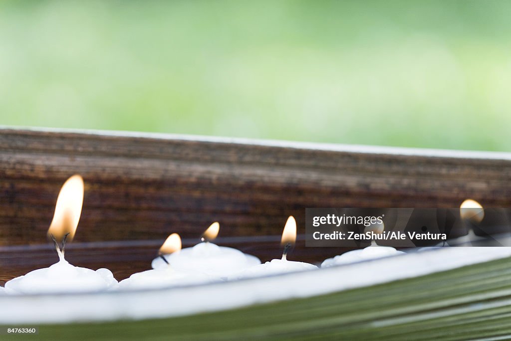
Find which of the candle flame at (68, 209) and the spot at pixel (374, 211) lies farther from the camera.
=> The spot at pixel (374, 211) is the more distant one.
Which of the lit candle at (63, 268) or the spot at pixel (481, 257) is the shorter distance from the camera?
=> The spot at pixel (481, 257) is nearer.
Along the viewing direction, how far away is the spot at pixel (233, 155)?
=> It's about 39.9 cm away.
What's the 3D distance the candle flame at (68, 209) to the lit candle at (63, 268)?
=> Around 2.7 cm, point to point.
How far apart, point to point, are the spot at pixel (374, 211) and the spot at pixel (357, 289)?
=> Somewhere around 19.9 cm.
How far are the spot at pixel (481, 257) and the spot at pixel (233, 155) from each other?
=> It's about 20.6 cm.
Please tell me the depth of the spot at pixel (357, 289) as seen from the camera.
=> The spot at pixel (357, 289) sits about 20.1 cm away.
